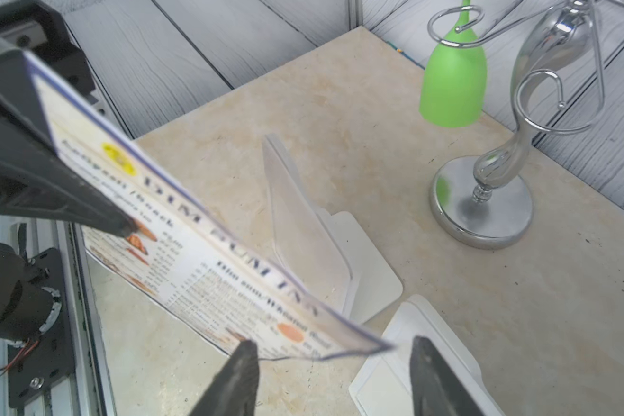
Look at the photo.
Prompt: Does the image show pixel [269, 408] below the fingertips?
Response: Yes.

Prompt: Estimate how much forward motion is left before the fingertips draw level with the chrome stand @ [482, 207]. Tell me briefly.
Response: 0.327 m ahead.

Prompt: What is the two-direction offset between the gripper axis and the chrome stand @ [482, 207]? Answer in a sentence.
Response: It's 0.209 m right and 0.173 m down in the gripper's frame.

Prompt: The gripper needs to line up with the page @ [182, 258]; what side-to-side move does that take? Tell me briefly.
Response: From here, 0.066 m left.

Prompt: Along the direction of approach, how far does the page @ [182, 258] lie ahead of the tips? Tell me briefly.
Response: About 0.041 m, forward only.

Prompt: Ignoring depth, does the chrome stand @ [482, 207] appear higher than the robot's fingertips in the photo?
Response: Yes.

